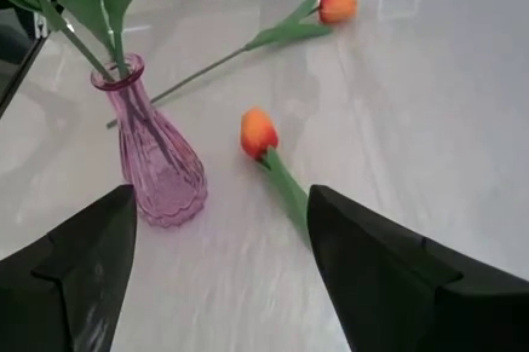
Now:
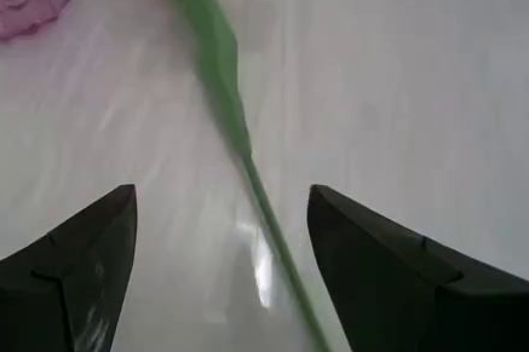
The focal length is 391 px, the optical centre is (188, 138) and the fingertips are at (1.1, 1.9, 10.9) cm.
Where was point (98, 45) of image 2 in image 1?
[228, 214]
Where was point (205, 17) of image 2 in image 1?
[285, 184]
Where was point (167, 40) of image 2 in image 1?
[268, 201]
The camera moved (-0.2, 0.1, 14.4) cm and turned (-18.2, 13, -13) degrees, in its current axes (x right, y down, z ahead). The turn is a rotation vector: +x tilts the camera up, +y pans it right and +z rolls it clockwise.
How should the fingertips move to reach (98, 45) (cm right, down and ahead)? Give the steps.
Same point in image 1: (228, 214)
Lens distortion: small
Without the rotation = (228, 214) rotated by (18.2, -13, 13) degrees = (135, 86)
Parallax in y = 86 - 45 = 41 px
Pixels from centre = 86 - 138 = -52 px
Depth = (focal length * move down - pixels from centre * move ahead) / parallax = (391 * 0.1 - (-52) * 14.4) / 41 = (39.1 - (-748.8)) / 41 = 787.9 / 41 = 19.2 cm
Right of the camera = (x - centre x) * depth / focal length = (98 - 188) * 19.2 / 391 = -4.4 cm
Down from the camera = (y - centre y) * depth / focal length = (45 - 138) * 19.2 / 391 = -4.6 cm
From the fingertips = (right, down, depth) - fingertips = (-4.4, -4.6, 19.2) - (1.1, 1.9, 10.9) = (-5.5, -6.5, 8.3) cm
Between the fingers? no
